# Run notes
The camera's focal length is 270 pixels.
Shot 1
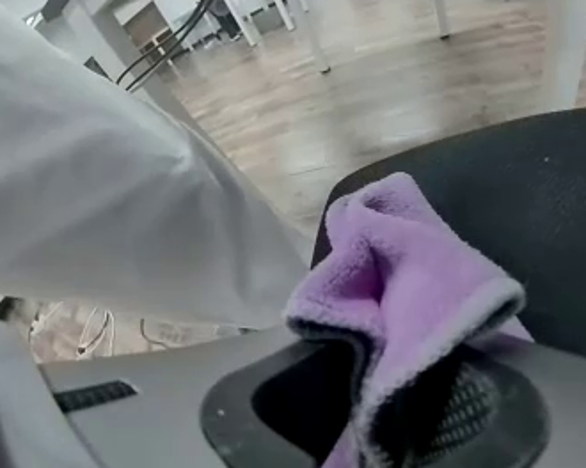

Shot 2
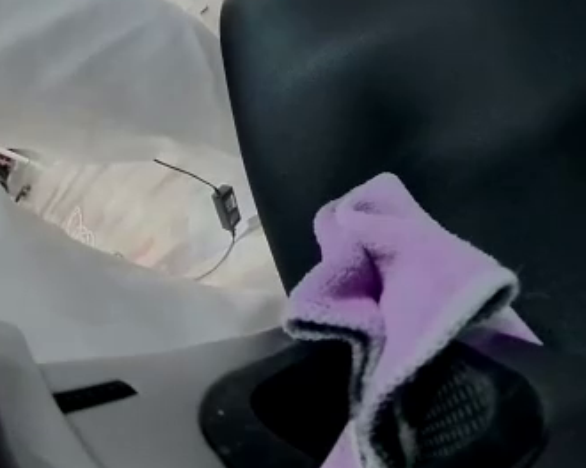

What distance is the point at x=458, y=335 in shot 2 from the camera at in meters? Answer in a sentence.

Looking through the camera, the point at x=458, y=335 in shot 2 is about 0.069 m away.

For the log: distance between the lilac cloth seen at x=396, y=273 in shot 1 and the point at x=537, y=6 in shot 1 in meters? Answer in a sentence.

The straight-line distance between the lilac cloth seen at x=396, y=273 in shot 1 and the point at x=537, y=6 in shot 1 is 1.973 m.

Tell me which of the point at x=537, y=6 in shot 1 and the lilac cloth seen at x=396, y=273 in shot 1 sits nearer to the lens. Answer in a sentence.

Comparing the point at x=537, y=6 in shot 1 with the lilac cloth seen at x=396, y=273 in shot 1, the nearer to the camera is the lilac cloth seen at x=396, y=273 in shot 1.

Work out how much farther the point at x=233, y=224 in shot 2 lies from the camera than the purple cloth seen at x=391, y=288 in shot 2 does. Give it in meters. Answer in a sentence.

Measured from the camera, the point at x=233, y=224 in shot 2 sits behind the purple cloth seen at x=391, y=288 in shot 2 by 0.694 m.

